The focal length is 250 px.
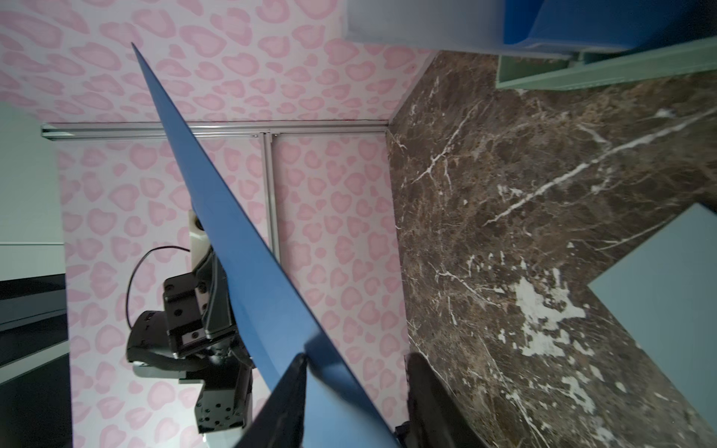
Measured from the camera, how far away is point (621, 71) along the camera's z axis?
17.8 centimetres

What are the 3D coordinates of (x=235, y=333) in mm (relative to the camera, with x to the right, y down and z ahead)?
(-123, 103, 256)

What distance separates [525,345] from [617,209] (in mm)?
211

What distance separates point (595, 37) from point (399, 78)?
548 millimetres

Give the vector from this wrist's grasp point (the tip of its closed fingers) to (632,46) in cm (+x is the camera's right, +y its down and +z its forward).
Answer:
(16.6, -15.1, 5.5)

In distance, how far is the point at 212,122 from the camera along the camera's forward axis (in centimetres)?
74.3

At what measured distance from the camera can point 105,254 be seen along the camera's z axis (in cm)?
69.9

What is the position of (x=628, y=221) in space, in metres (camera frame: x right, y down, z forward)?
(0.252, -0.003, 0.231)

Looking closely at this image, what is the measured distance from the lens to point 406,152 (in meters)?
0.685

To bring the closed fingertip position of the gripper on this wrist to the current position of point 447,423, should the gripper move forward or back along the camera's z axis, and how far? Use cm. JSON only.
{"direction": "back", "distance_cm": 3.2}

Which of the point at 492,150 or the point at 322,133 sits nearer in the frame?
the point at 492,150

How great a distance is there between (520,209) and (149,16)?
0.657 metres

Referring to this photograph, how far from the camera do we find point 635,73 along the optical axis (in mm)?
187

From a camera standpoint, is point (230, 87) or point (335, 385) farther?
point (230, 87)

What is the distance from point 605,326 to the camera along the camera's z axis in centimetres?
25.7

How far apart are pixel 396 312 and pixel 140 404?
0.773 m

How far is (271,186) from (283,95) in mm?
243

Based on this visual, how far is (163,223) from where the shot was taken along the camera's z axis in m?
0.731

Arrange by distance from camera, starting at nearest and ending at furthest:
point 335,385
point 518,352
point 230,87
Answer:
point 335,385, point 518,352, point 230,87

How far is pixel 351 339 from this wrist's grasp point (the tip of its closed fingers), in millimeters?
782

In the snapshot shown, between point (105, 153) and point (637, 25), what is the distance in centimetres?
104.3

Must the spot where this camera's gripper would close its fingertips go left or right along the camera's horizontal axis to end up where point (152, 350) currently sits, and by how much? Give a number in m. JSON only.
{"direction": "left", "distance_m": 0.220}

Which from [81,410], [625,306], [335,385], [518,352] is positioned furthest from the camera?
[81,410]

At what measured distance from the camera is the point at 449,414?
0.216 ft

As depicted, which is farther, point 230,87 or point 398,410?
point 398,410

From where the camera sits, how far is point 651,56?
0.144 meters

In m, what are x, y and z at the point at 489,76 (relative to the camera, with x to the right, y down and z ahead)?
(0.202, -0.208, 0.377)
